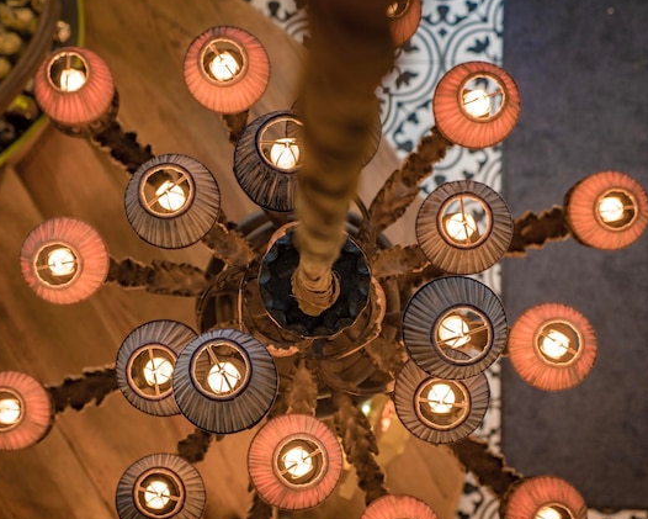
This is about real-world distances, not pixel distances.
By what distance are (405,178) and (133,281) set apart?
55 cm

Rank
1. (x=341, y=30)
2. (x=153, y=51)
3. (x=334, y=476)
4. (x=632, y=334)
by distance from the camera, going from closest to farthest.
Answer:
(x=341, y=30) < (x=334, y=476) < (x=153, y=51) < (x=632, y=334)

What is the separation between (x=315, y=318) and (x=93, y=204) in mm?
1410

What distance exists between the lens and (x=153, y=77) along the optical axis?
2283 millimetres

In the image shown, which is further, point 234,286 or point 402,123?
point 402,123

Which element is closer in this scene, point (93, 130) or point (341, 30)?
point (341, 30)

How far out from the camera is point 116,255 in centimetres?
225

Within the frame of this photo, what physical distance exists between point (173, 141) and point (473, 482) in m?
1.55

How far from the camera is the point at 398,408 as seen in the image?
49.6 inches

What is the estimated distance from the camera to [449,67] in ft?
9.22

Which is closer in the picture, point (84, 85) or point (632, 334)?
point (84, 85)

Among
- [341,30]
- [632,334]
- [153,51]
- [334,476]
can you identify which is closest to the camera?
[341,30]

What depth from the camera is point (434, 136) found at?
1.36 meters

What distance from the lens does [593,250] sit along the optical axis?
2.74 m

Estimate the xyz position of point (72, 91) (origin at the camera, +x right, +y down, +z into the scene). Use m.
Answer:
(-0.46, -0.30, 1.35)

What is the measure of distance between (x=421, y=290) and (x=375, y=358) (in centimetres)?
21

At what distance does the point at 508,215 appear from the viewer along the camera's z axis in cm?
125

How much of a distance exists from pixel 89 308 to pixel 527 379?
138cm

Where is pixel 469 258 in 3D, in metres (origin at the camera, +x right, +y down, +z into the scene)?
(0.24, 0.00, 1.24)

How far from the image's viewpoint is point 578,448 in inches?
106

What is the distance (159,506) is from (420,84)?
1963mm

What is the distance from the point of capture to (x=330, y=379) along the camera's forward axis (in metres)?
1.33

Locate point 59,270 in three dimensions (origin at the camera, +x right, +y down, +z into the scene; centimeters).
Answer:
(-48, 2, 136)
